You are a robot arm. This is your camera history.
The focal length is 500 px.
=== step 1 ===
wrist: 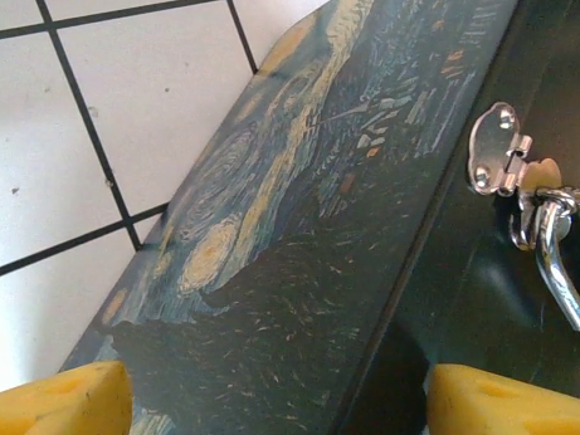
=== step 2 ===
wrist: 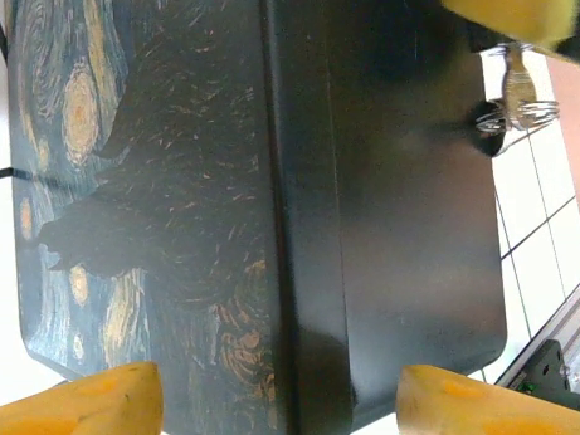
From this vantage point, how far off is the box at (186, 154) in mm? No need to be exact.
107 millimeters
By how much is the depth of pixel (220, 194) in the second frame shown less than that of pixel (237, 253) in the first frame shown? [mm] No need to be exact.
54 millimeters
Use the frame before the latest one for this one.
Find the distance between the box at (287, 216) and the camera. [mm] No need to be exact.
142 millimeters
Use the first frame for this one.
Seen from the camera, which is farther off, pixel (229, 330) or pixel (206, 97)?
pixel (206, 97)
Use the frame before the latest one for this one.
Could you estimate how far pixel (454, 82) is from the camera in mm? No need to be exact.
119 millimeters
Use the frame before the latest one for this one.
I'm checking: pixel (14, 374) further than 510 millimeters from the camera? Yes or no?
no
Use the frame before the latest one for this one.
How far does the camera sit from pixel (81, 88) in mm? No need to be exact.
234 millimeters
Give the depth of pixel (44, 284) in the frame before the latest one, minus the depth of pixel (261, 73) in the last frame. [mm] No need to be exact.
133 millimeters
